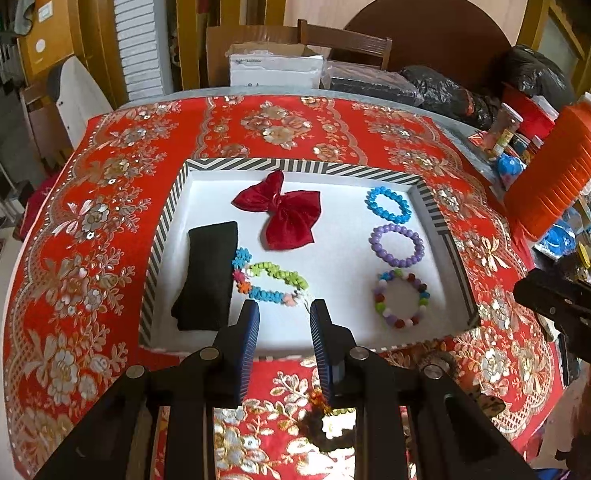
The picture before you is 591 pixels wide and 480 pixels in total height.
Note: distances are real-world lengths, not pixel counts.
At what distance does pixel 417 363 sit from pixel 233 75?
0.728m

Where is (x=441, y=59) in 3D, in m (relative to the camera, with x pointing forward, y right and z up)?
(0.804, 0.721, 0.883)

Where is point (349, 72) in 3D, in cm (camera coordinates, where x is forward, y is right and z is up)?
(61.7, 16.8, 51.3)

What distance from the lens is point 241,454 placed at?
0.473 ft

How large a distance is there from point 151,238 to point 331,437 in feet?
0.910

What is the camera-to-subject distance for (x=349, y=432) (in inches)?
6.51

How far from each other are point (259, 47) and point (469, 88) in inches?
42.96

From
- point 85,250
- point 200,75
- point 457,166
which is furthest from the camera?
point 200,75

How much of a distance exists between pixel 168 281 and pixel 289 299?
4.79 inches

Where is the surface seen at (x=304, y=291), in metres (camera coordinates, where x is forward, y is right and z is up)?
(0.238, 0.009, -0.050)

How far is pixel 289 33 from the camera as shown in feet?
2.272

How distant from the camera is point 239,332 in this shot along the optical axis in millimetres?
92

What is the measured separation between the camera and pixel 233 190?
0.991 ft

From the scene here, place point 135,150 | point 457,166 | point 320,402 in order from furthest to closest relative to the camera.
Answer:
1. point 457,166
2. point 135,150
3. point 320,402

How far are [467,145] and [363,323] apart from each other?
637 millimetres

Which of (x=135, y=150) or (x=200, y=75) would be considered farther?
(x=200, y=75)

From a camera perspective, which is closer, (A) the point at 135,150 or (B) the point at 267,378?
(B) the point at 267,378

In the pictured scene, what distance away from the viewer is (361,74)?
620mm

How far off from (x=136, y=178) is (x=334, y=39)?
0.858m

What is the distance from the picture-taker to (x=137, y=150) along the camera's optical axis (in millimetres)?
341

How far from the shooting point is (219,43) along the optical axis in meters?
0.692

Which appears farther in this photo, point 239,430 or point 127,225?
point 127,225

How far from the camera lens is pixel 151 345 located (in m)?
0.168
